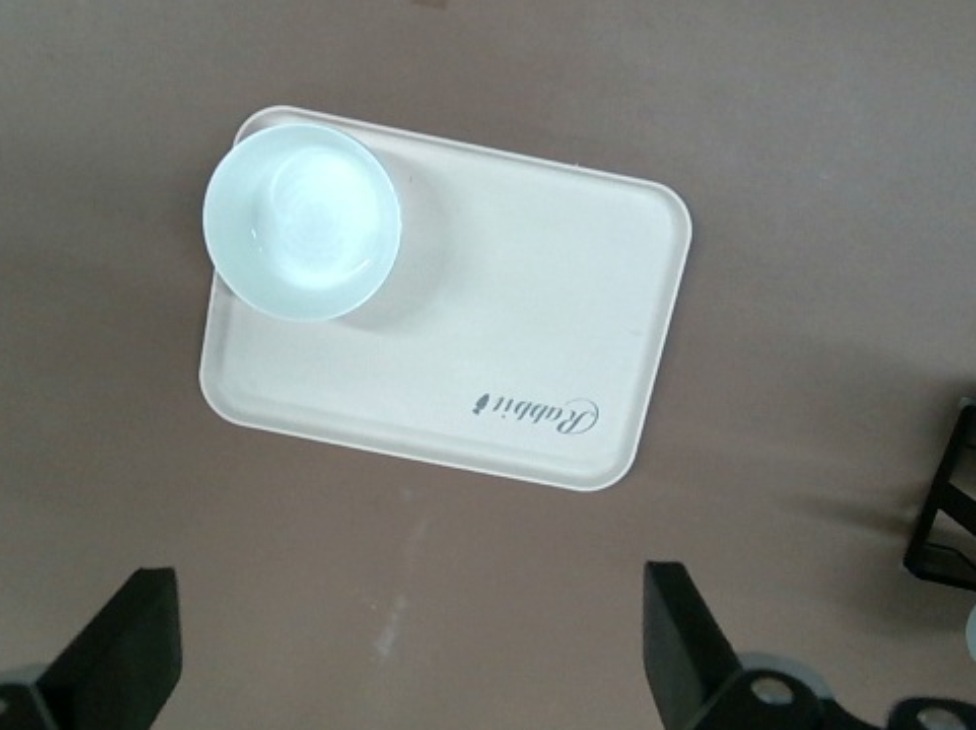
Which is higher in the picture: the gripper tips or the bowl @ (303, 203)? the bowl @ (303, 203)
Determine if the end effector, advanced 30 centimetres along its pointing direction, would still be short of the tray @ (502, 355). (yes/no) yes
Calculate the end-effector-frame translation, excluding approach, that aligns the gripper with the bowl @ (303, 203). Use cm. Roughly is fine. left: 9 centimetres; up: 8 centimetres
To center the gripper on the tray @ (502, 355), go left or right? right
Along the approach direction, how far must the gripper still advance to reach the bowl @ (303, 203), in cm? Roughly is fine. 35 centimetres
